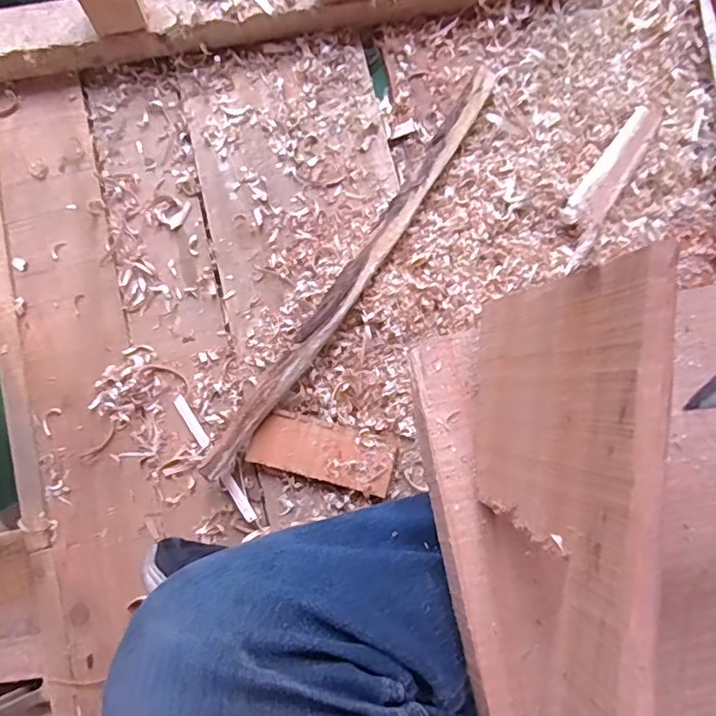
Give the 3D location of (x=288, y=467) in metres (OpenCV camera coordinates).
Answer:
(-0.056, 0.088, 0.457)

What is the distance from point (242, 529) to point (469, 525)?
0.237 metres

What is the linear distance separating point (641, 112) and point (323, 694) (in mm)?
532

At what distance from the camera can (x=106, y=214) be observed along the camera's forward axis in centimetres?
49.2

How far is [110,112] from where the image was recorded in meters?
0.507

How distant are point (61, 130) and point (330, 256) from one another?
262mm

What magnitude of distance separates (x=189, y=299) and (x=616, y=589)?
0.405m

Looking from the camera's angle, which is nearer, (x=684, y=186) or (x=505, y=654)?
(x=505, y=654)

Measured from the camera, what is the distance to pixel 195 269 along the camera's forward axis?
1.617 feet

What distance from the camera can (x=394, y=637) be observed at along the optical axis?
26.3cm

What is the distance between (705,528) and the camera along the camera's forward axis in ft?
0.932

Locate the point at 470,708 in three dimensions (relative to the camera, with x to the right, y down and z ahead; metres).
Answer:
(0.056, 0.173, 0.278)

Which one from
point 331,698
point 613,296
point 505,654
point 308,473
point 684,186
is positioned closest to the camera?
point 613,296

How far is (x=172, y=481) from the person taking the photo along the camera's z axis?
1.519ft

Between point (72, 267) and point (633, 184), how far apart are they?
1.634 feet

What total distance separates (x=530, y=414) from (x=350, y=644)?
129mm

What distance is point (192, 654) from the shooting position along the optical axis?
0.765 ft

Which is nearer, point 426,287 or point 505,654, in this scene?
point 505,654

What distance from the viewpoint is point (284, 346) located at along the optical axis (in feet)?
1.582

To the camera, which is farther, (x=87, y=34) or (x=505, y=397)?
(x=87, y=34)

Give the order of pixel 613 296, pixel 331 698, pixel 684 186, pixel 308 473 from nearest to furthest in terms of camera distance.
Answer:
pixel 613 296
pixel 331 698
pixel 308 473
pixel 684 186

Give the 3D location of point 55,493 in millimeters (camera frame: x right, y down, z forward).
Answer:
(-242, 109, 453)

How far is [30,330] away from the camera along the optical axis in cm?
47.0
